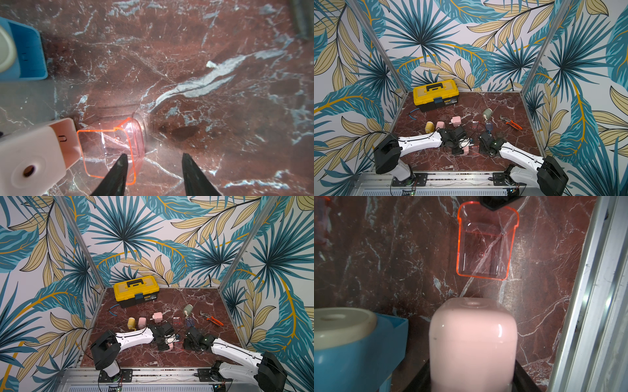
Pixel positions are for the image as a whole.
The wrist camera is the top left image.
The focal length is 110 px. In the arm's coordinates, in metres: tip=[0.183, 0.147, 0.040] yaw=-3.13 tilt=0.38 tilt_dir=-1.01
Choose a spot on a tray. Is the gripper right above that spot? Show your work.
Tray: at (112, 149)
Spot straight below the gripper: (161, 139)
Gap right in the image ≈ -0.064 m
Gap up in the image ≈ -0.021 m
Image right, in the arm's axes = (cos(yaw), sin(yaw)) = (cos(-3.13), sin(-3.13)) = (-1.000, -0.012)
Image up, in the arm's axes = (-sin(yaw), cos(yaw)) = (0.012, -1.000)
Move = gap right · image right + gap up · image up = -0.064 · (-1.000, -0.012) + (-0.021) · (0.012, -1.000) = (0.064, 0.022) m
New position = tip + move = (0.183, 0.147) + (0.064, 0.022) = (0.247, 0.169) m
Length of the move = √(0.064² + 0.022²) = 0.068 m
Lined up (within 0.02 m)? 0.068 ≥ 0.02, so no
